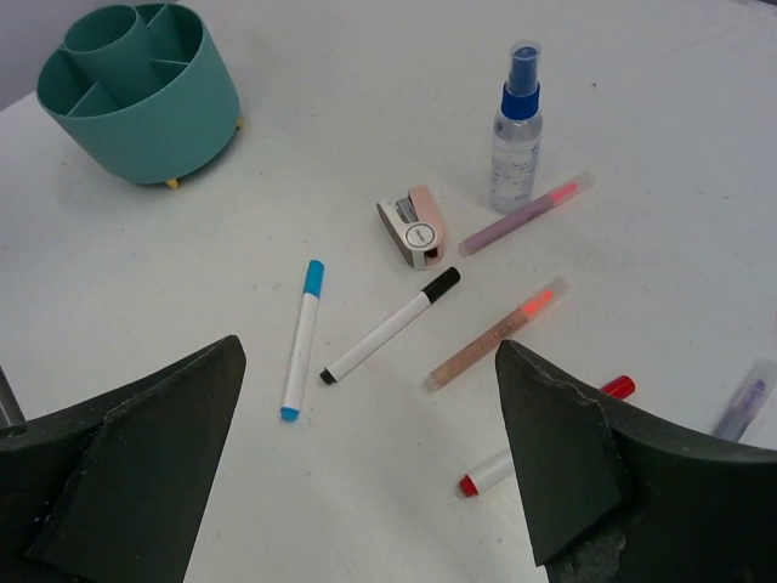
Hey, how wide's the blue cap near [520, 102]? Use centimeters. 1.8 cm
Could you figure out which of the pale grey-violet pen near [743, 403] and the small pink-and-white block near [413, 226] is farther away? the small pink-and-white block
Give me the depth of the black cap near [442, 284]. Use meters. 0.343 m
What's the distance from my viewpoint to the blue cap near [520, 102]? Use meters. 0.286 m
